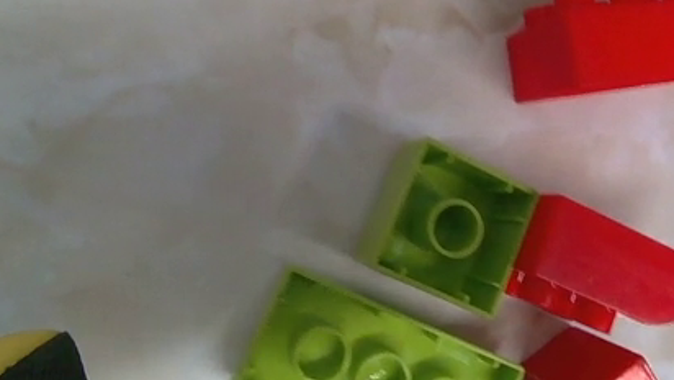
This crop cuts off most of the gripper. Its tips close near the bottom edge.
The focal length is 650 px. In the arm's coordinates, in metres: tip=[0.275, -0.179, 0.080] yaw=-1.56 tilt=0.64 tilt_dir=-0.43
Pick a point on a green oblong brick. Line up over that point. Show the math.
Green oblong brick: at (378, 379)
Going straight down, the gripper lands at: (319, 309)
Gap right in the picture ~ 0.015 m
Gap up in the picture ~ -0.016 m
Picture right, in the arm's axes = (cos(yaw), sin(yaw)) = (cos(-1.56), sin(-1.56)) = (0.011, -1.000)
Picture up, in the arm's axes = (-sin(yaw), cos(yaw)) = (1.000, 0.011)
Move = gap right * picture right + gap up * picture up = 0.015 * (0.011, -1.000) + (-0.016) * (1.000, 0.011) = (-0.016, -0.015) m
Target = tip + move = (0.275, -0.179) + (-0.016, -0.015) = (0.259, -0.194) m
Length of the move = sqrt((-0.016)**2 + (-0.015)**2) = 0.022 m
Already lined up (within 0.02 m)? 0.022 >= 0.02, so no
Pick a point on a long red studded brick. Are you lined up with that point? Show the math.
Long red studded brick: at (650, 36)
Going straight down, the gripper lands at: (319, 309)
Gap right in the picture ~ 0.075 m
Gap up in the picture ~ 0.064 m
Picture right, in the arm's axes = (cos(yaw), sin(yaw)) = (cos(-1.56), sin(-1.56)) = (0.011, -1.000)
Picture up, in the arm's axes = (-sin(yaw), cos(yaw)) = (1.000, 0.011)
Move = gap right * picture right + gap up * picture up = 0.075 * (0.011, -1.000) + 0.064 * (1.000, 0.011) = (0.065, -0.074) m
Target = tip + move = (0.275, -0.179) + (0.065, -0.074) = (0.340, -0.253) m
Length of the move = sqrt(0.065**2 + (-0.074)**2) = 0.098 m
Lined up (within 0.02 m)? 0.098 >= 0.02, so no
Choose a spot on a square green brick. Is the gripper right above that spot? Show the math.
Square green brick: at (449, 225)
Going straight down, the gripper lands at: (319, 309)
Gap right in the picture ~ 0.028 m
Gap up in the picture ~ 0.020 m
Picture right, in the arm's axes = (cos(yaw), sin(yaw)) = (cos(-1.56), sin(-1.56)) = (0.011, -1.000)
Picture up, in the arm's axes = (-sin(yaw), cos(yaw)) = (1.000, 0.011)
Move = gap right * picture right + gap up * picture up = 0.028 * (0.011, -1.000) + 0.020 * (1.000, 0.011) = (0.020, -0.028) m
Target = tip + move = (0.275, -0.179) + (0.020, -0.028) = (0.295, -0.207) m
Length of the move = sqrt(0.020**2 + (-0.028)**2) = 0.034 m
Lined up (within 0.02 m)? 0.034 >= 0.02, so no
